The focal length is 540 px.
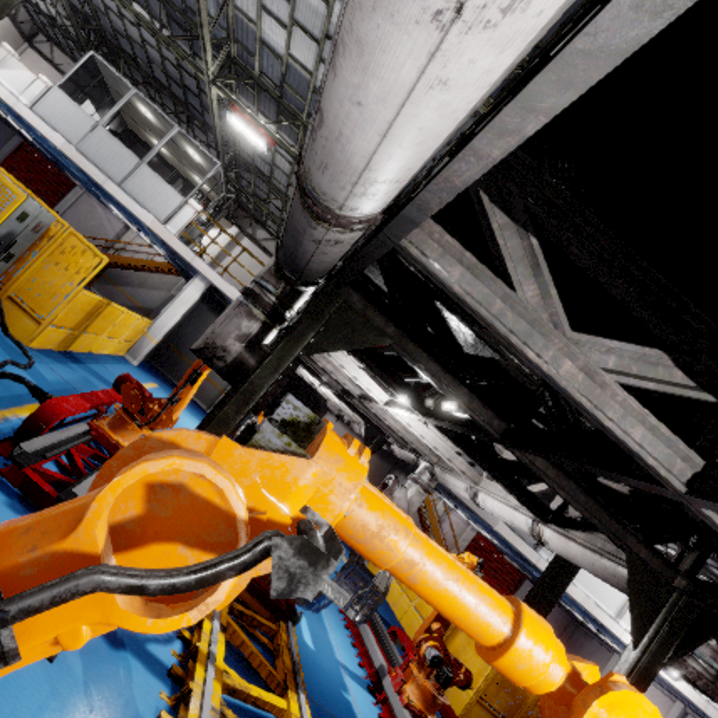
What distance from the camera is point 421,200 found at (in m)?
2.12

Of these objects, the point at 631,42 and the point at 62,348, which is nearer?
the point at 631,42

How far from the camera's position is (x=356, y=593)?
21.4ft

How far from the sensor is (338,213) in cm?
243

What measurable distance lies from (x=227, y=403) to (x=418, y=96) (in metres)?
3.20

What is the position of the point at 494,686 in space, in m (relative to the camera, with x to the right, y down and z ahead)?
(2.58, 6.39, 11.52)

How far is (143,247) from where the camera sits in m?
28.8

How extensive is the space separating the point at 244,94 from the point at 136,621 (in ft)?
61.8

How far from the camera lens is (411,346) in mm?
4765

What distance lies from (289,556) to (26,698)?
141 inches

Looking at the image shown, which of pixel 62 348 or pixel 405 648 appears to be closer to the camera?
pixel 405 648

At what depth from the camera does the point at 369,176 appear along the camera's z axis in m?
1.92

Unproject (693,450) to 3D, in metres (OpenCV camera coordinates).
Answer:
(1.74, 0.46, 3.07)

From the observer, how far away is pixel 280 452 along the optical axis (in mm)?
1325

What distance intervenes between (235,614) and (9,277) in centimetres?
753

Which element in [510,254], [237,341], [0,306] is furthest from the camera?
[0,306]

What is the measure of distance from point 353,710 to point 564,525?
145 inches

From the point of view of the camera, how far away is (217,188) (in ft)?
69.4

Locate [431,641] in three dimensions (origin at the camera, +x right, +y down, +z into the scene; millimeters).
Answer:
(990, 4004, 8236)

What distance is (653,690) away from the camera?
1097 inches

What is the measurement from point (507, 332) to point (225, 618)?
5015 mm

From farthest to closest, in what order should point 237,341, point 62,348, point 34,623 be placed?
1. point 62,348
2. point 237,341
3. point 34,623
